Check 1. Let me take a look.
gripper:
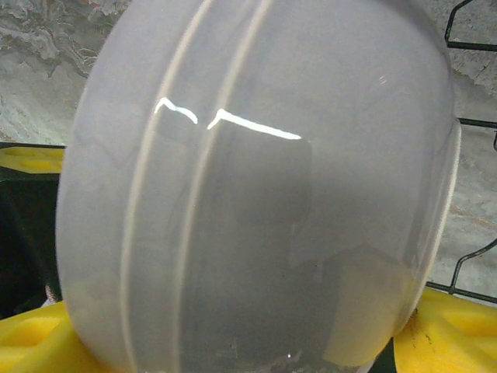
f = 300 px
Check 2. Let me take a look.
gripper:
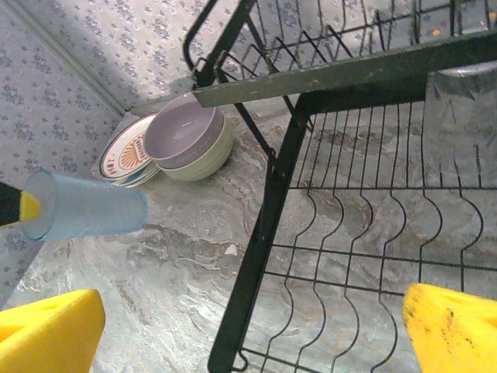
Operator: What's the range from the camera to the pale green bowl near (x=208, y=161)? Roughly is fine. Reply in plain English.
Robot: The scene depth at the pale green bowl near (x=208, y=161) is 0.51 meters.
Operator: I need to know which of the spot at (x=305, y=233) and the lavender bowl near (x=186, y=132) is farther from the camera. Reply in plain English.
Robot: Of the spot at (x=305, y=233) and the lavender bowl near (x=186, y=132), the camera is farther from the lavender bowl near (x=186, y=132).
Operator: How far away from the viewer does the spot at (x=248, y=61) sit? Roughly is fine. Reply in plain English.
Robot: The scene depth at the spot at (x=248, y=61) is 0.70 meters.
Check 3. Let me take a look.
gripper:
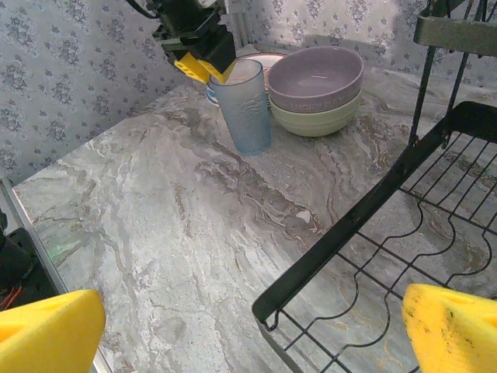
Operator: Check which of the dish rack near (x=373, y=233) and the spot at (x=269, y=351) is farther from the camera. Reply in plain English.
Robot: Between the dish rack near (x=373, y=233) and the spot at (x=269, y=351), the object deeper in the scene is the dish rack near (x=373, y=233).
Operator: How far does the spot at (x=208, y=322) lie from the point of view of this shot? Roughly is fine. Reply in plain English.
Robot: From the viewpoint of this photo, the spot at (x=208, y=322) is 0.35 meters away.
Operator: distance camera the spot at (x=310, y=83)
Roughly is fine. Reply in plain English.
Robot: In this image, the depth of the spot at (x=310, y=83) is roughly 0.55 meters.
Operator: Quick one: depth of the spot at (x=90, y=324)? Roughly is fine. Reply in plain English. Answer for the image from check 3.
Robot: The distance between the lens and the spot at (x=90, y=324) is 0.09 meters.
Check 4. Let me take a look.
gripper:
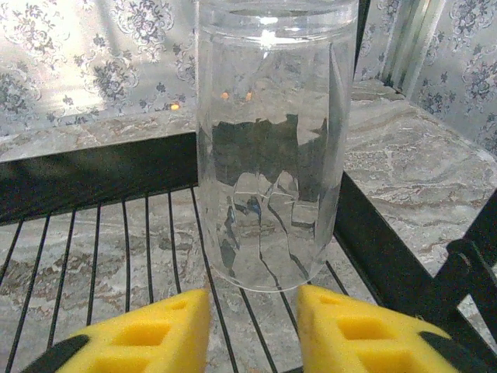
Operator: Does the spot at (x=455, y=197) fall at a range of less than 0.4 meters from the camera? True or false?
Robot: True
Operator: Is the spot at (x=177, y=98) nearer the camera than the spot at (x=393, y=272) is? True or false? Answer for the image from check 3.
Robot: False
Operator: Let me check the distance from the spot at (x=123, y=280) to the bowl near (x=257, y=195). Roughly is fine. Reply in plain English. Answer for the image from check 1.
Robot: A string stretched from the spot at (x=123, y=280) to the bowl near (x=257, y=195) would measure 0.03 meters.
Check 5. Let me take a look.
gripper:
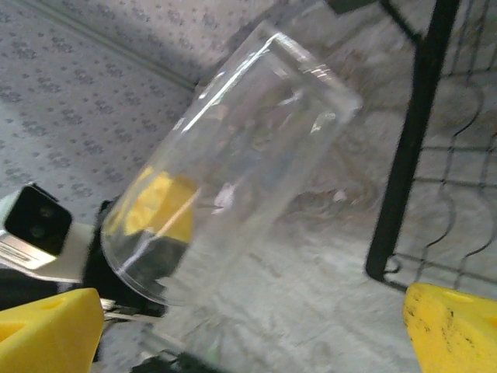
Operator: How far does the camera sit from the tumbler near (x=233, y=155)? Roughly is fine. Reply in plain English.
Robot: From the viewpoint of this photo, the tumbler near (x=233, y=155) is 0.13 meters away.
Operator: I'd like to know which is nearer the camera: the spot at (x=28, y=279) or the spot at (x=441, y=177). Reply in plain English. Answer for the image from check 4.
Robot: Looking at the spot at (x=28, y=279) and the spot at (x=441, y=177), the camera sits closer to the spot at (x=28, y=279).
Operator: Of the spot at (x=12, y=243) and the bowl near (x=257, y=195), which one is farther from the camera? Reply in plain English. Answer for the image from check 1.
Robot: Seen from the camera, of the bowl near (x=257, y=195) and the spot at (x=12, y=243) the further one is the spot at (x=12, y=243).
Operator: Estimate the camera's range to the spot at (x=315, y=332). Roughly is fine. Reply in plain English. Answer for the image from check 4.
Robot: The distance between the camera and the spot at (x=315, y=332) comes out to 0.07 meters.
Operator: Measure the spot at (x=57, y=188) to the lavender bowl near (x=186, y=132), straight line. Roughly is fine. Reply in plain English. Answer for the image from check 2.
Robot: In the real scene, the spot at (x=57, y=188) and the lavender bowl near (x=186, y=132) are separated by 0.29 meters, point to point.
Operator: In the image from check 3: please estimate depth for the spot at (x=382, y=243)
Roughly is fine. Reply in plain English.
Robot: The range from the camera to the spot at (x=382, y=243) is 0.37 meters.
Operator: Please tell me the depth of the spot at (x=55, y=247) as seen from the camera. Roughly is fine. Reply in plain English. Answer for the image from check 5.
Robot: The depth of the spot at (x=55, y=247) is 0.21 meters.
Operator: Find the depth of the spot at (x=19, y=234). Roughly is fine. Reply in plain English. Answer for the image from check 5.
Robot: From where the picture was taken, the spot at (x=19, y=234) is about 0.19 meters away.
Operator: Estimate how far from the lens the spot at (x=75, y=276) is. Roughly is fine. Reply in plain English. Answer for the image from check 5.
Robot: The photo places the spot at (x=75, y=276) at a depth of 0.23 meters.
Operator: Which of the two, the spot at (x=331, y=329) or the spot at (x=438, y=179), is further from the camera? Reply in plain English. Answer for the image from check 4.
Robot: Depth comparison of the spot at (x=331, y=329) and the spot at (x=438, y=179): the farther is the spot at (x=438, y=179).
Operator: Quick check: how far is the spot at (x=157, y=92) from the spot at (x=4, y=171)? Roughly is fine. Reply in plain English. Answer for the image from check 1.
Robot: The spot at (x=157, y=92) and the spot at (x=4, y=171) sit about 0.09 meters from each other.
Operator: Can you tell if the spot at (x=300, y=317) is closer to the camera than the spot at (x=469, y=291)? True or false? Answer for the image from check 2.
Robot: False
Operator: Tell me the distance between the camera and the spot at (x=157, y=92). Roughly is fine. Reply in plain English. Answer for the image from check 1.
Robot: The spot at (x=157, y=92) lies at roughly 0.05 meters from the camera.
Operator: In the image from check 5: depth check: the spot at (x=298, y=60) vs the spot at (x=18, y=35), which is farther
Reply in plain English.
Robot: Given the spot at (x=298, y=60) and the spot at (x=18, y=35), the farther one from the lens is the spot at (x=18, y=35).
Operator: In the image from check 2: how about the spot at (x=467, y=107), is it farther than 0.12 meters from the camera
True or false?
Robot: True
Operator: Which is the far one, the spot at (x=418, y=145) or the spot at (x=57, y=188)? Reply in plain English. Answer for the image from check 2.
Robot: Between the spot at (x=418, y=145) and the spot at (x=57, y=188), the one lying at greater depth is the spot at (x=418, y=145).
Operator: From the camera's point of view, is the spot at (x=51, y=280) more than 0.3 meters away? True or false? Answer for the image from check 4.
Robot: False
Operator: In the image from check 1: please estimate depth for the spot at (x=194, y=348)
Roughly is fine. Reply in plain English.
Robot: The spot at (x=194, y=348) sits 0.06 meters from the camera.
